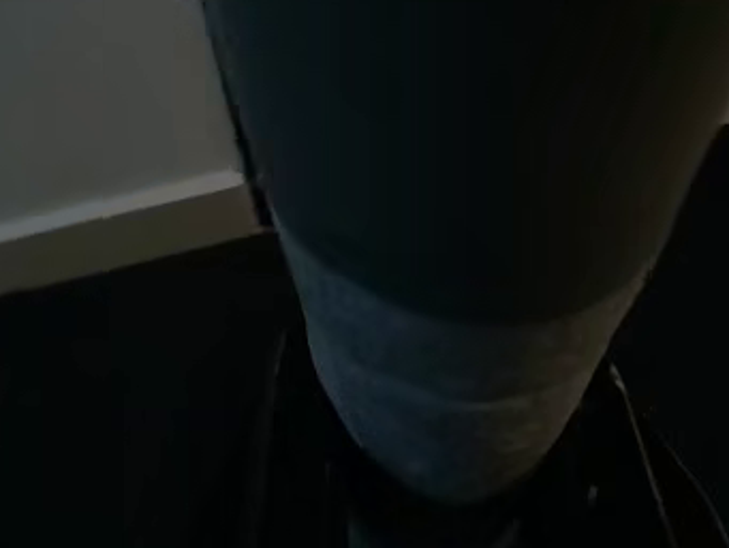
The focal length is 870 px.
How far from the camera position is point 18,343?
2.923 ft

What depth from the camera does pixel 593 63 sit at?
0.052 meters

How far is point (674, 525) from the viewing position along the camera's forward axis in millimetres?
71

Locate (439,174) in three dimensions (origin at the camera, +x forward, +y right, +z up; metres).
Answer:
(0.058, 0.005, 0.007)

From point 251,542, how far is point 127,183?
2.691ft

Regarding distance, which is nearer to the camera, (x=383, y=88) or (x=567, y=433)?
(x=383, y=88)

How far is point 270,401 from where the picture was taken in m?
0.076

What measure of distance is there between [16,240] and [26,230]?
0.57 inches

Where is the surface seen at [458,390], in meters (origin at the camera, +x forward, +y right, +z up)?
(0.064, 0.007, -0.009)

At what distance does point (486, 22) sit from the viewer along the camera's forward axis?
0.050m

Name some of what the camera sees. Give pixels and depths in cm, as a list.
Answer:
- brush handle [422,435]: 7.0 cm

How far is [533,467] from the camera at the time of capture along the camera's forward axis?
77mm

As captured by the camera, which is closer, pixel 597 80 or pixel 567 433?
pixel 597 80

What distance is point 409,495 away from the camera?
7.8cm

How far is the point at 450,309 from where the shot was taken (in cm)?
6.2

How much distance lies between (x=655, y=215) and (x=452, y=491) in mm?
30
